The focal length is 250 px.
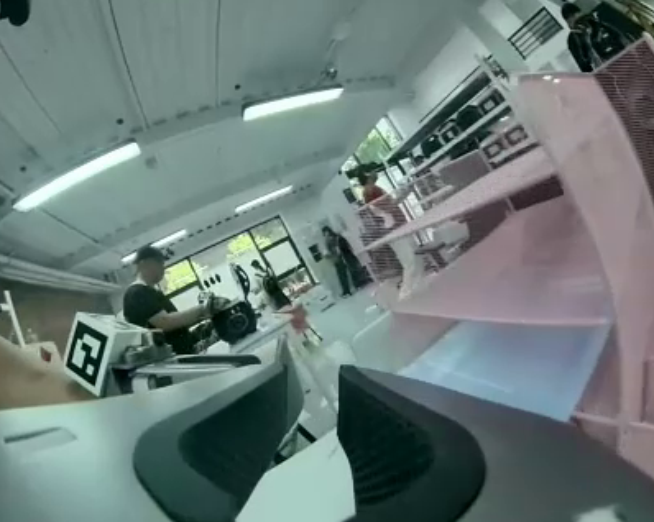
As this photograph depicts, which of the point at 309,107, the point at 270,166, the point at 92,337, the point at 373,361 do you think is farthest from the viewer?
the point at 270,166

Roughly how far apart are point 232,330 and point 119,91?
2060 mm

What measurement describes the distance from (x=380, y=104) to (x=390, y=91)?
55.1 centimetres

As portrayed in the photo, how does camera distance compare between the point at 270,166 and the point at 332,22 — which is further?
the point at 270,166

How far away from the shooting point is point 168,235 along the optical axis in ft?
12.764

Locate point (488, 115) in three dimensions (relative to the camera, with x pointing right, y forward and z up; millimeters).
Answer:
(1694, 2086, 1477)

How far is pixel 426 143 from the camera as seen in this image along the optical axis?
2995 millimetres

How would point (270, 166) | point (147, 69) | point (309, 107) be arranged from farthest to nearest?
point (270, 166) > point (309, 107) > point (147, 69)

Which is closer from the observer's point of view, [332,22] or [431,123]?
[332,22]

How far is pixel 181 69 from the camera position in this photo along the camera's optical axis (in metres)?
1.527

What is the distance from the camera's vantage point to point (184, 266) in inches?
186.81

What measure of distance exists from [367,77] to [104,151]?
10.715ft

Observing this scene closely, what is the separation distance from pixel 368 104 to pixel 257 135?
1.970 m

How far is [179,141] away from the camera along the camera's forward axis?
2.361 meters

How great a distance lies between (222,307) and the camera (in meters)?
1.463

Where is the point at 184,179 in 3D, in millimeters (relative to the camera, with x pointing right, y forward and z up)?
(-2029, 3130, 1150)

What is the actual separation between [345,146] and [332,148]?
300 mm

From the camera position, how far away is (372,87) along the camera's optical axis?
3011mm

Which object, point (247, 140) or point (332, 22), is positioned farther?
point (247, 140)

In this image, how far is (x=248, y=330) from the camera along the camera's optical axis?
4.982ft

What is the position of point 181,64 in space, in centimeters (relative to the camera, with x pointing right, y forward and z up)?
(-117.0, 148.3, 158.1)

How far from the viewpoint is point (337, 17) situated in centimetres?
174.0

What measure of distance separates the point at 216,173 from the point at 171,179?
0.702 meters
